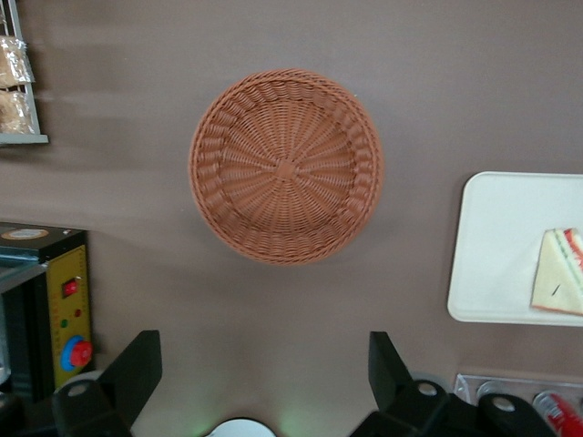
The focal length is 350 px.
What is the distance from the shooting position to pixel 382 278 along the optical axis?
62.4 cm

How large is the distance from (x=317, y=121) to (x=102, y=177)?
0.376 metres

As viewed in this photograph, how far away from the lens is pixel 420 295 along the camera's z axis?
62.8 centimetres

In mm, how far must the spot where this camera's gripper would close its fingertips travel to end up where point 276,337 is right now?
520

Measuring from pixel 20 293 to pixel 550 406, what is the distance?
2.941ft

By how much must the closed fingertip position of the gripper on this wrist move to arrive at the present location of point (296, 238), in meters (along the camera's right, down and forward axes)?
(0.016, -0.026, 0.423)

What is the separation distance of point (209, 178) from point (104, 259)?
10.16 inches

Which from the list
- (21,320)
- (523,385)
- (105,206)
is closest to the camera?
(21,320)

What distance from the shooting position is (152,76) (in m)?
0.560

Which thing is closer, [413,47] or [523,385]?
[413,47]

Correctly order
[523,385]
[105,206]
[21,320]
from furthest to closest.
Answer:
[523,385] → [105,206] → [21,320]

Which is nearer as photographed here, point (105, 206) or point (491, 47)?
point (491, 47)

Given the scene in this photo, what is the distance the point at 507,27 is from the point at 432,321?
19.30 inches

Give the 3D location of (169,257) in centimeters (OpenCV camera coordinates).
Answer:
(-22.1, 6.1, 62.9)

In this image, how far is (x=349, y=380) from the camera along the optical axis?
2.209ft

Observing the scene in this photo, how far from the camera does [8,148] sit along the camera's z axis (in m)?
0.595

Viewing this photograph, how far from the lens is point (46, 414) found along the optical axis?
0.100m

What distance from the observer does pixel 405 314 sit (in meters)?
0.638

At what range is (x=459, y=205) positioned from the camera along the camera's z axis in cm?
58.8

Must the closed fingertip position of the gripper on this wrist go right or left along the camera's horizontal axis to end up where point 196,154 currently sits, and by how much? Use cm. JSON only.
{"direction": "left", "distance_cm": 13.5}

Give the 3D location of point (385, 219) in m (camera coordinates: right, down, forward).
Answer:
(0.155, -0.006, 0.599)

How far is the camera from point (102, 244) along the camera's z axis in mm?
629

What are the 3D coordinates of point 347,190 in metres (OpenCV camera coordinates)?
(0.086, -0.053, 0.570)

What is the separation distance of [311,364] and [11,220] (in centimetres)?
60.2

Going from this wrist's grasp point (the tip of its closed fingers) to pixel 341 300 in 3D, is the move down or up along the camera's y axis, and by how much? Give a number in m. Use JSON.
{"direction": "down", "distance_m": 0.087}

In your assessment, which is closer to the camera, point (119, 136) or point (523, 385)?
point (119, 136)
